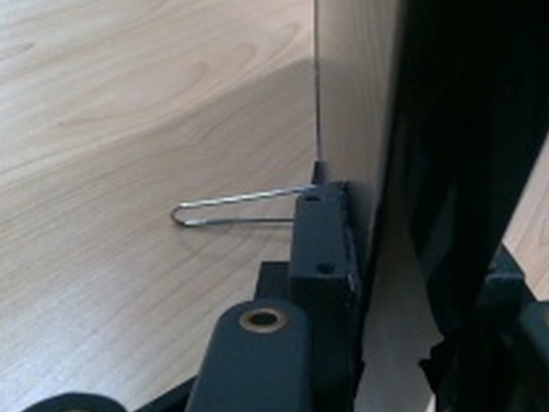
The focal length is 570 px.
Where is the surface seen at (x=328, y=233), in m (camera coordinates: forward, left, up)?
(0.094, -0.009, -0.005)

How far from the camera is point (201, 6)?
392mm

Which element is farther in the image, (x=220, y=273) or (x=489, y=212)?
(x=220, y=273)

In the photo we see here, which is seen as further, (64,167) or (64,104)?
(64,104)

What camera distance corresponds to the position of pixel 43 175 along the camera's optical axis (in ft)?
0.915

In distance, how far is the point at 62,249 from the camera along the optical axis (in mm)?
258

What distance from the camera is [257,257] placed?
0.924ft

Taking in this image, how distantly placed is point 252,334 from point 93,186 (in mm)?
227

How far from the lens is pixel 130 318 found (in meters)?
0.247

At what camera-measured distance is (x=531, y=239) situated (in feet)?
1.120

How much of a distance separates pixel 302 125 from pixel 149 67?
0.312 ft

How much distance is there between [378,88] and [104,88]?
0.286 metres

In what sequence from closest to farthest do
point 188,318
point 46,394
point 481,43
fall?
1. point 481,43
2. point 46,394
3. point 188,318

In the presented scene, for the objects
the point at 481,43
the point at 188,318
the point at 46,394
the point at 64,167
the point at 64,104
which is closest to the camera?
the point at 481,43

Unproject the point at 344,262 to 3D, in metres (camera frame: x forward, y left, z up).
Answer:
(0.085, -0.011, -0.009)

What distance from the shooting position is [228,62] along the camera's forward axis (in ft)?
1.201

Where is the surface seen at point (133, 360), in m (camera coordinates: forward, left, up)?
(0.236, 0.057, -0.063)

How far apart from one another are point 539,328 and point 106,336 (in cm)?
20.1

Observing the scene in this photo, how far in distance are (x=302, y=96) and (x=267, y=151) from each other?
0.058 metres

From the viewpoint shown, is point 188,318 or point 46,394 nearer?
point 46,394

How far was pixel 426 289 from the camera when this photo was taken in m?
0.069

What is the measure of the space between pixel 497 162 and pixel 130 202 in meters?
0.245

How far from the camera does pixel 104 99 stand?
1.045 feet
